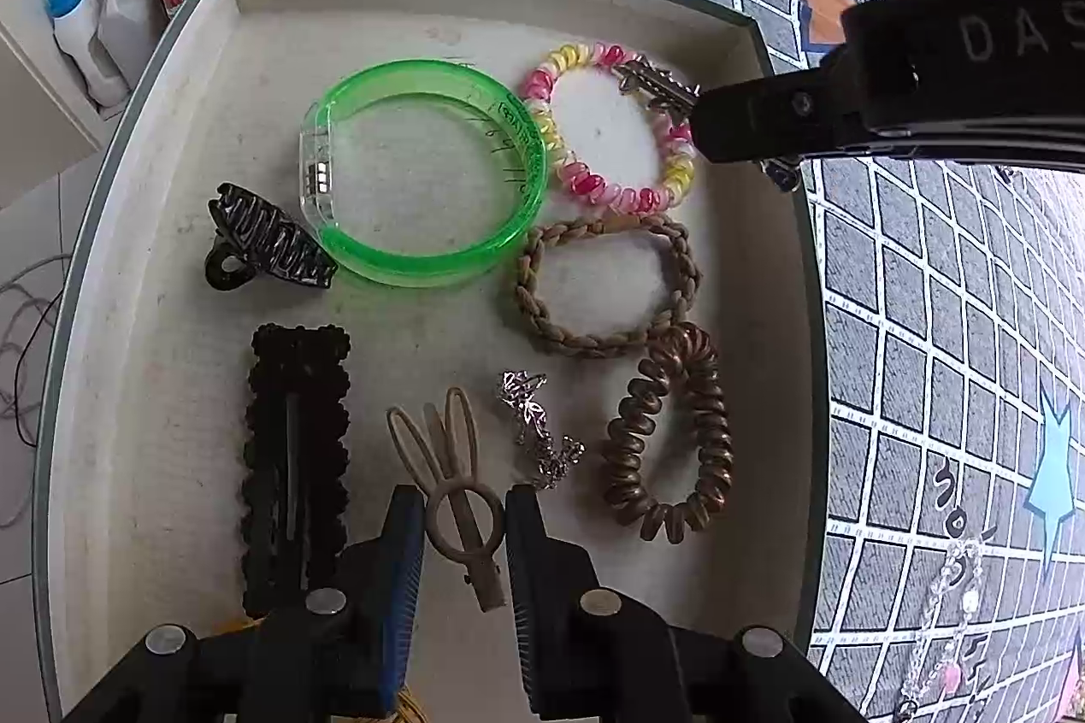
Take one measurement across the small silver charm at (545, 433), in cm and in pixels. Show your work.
Actual size ≈ 3.2 cm
Edge pixels: (521, 371), (563, 478)
Size in pixels = sqrt((563 - 521)^2 + (478 - 371)^2) = 115 px
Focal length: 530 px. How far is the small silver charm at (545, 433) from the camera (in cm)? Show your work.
Depth = focal length * actual size / size in pixels = 530 * 3.2 / 115 = 14.7 cm
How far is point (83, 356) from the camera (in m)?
0.121
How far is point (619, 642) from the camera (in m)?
0.068
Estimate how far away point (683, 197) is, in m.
0.165
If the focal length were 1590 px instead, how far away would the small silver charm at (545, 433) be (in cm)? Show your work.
Depth = focal length * actual size / size in pixels = 1590 * 3.2 / 115 = 44.2 cm
